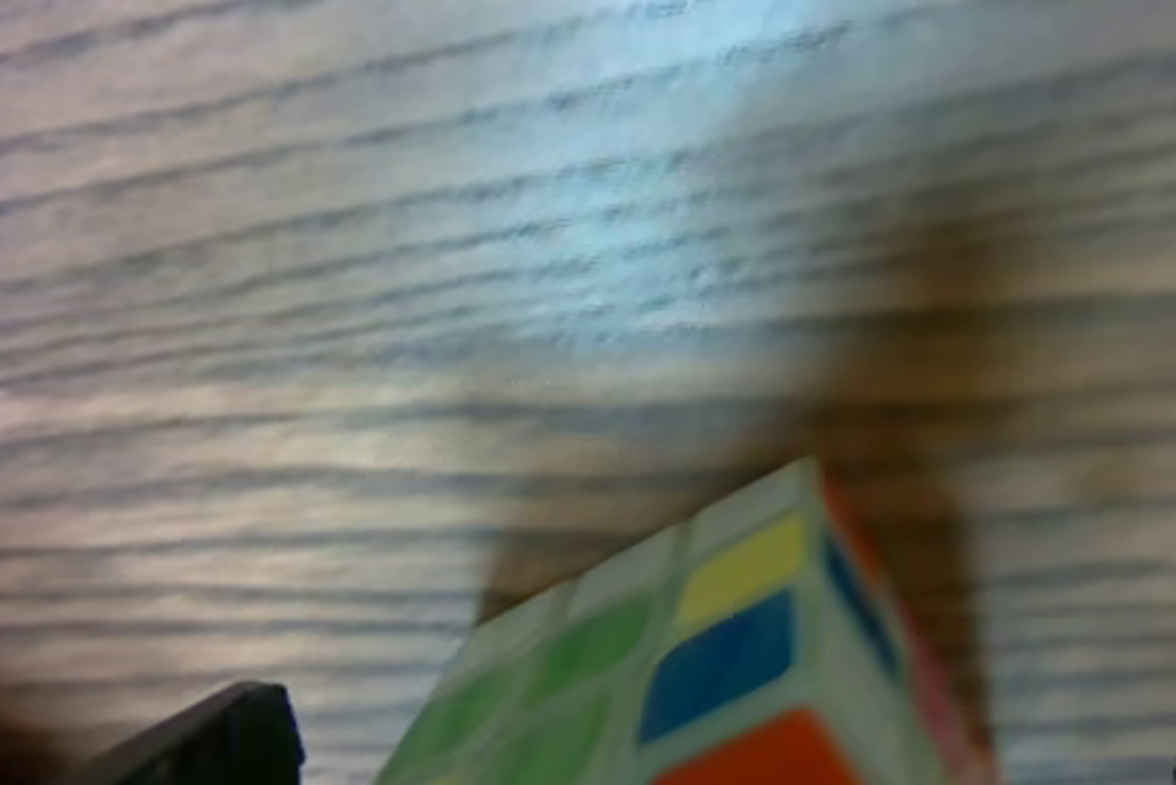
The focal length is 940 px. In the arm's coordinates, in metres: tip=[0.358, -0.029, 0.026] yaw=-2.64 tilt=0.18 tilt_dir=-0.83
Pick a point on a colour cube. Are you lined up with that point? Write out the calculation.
Colour cube: pixel (691, 749)
Going straight down, the gripper lands at: (722, 738)
Gap right in the picture ≈ -0.002 m
Gap up in the picture ≈ 0.013 m
Picture right, in the arm's axes = (cos(yaw), sin(yaw)) = (cos(-2.64), sin(-2.64)) = (-0.877, -0.481)
Picture up, in the arm's axes = (-sin(yaw), cos(yaw)) = (0.481, -0.877)
Move = gap right × picture right + gap up × picture up = -0.002 × (-0.877, -0.481) + 0.013 × (0.481, -0.877) = (0.008, -0.010) m
Target = tip + move = (0.358, -0.029) + (0.008, -0.010) = (0.366, -0.039) m
Length of the move = √(0.008² + (-0.010)²) = 0.013 m
Lined up (within 0.02 m)? 0.013 < 0.02, so yes
